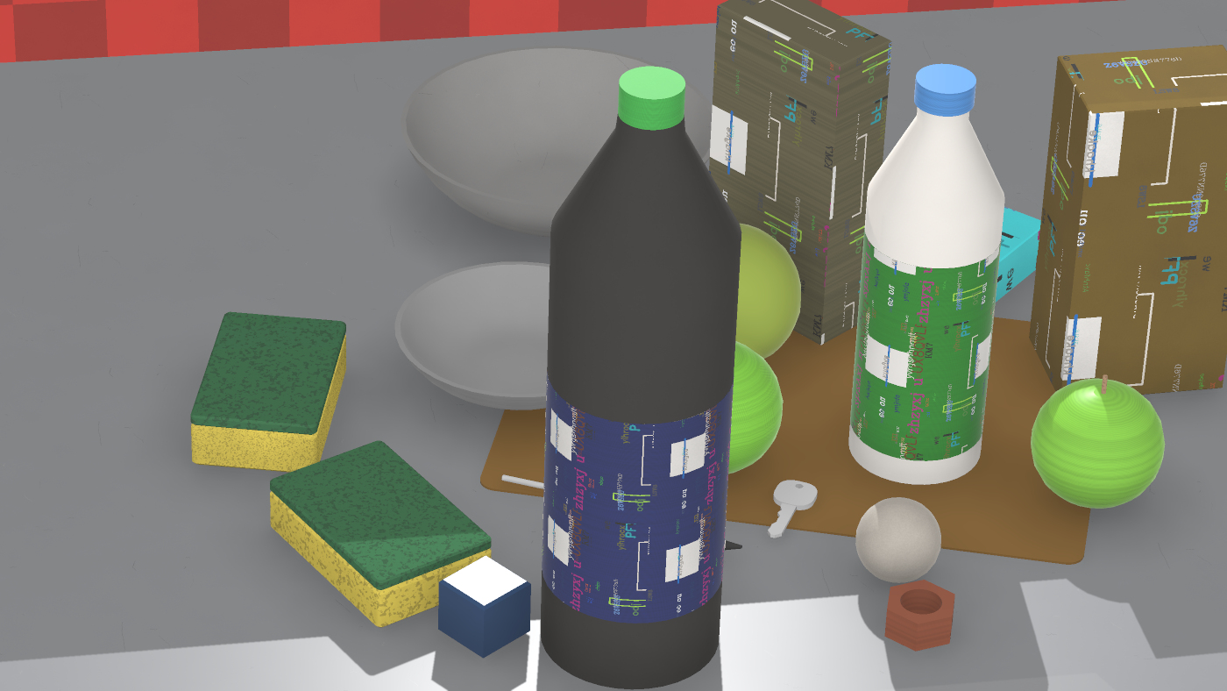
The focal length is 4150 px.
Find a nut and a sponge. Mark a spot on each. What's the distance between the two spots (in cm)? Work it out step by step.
Nut: pixel (919, 615), depth ≈ 203.0 cm
Sponge: pixel (268, 392), depth ≈ 214.9 cm
Difference across the image ≈ 34.6 cm
Depth difference = 214.9 - 203.0 = 11.9 cm
Total distance = sqrt(difference across the image^2 + depth difference^2) = sqrt(34.6^2 + 11.9^2) = 36.6 cm
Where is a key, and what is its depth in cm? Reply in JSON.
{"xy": [790, 502], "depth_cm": 212.8}
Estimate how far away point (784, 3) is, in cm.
221.5
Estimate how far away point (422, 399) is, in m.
2.204
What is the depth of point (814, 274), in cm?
223.7
